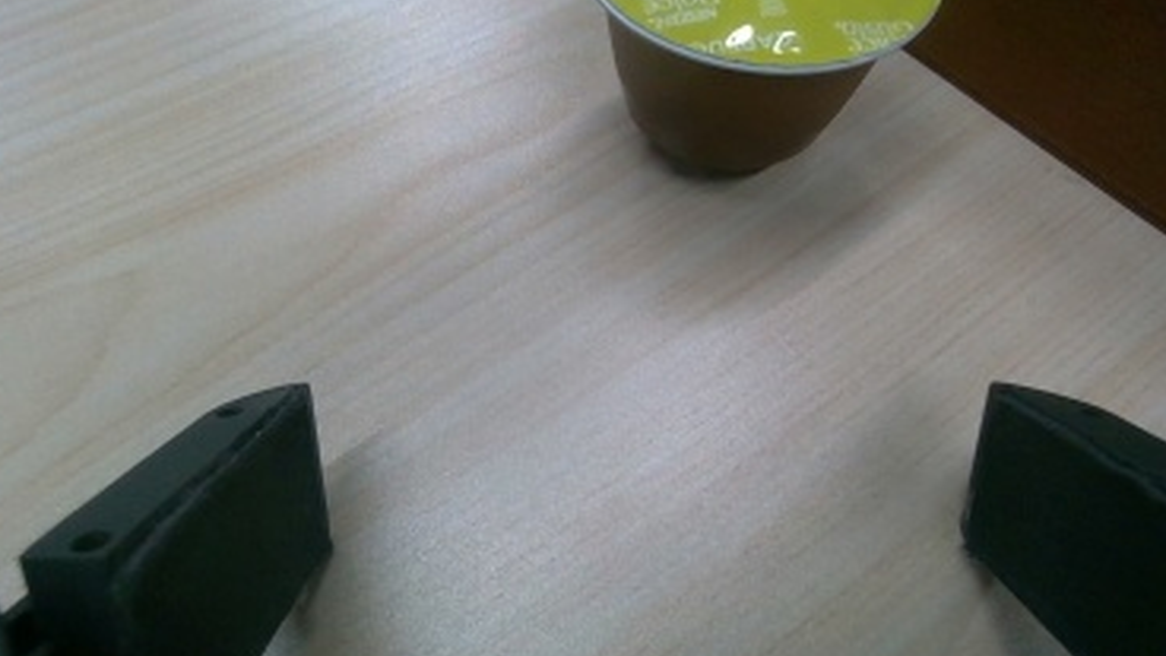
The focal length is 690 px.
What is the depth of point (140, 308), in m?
0.120
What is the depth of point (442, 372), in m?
0.115
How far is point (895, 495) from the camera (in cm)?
10.6
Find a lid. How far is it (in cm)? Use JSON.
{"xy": [777, 30], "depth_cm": 9.4}
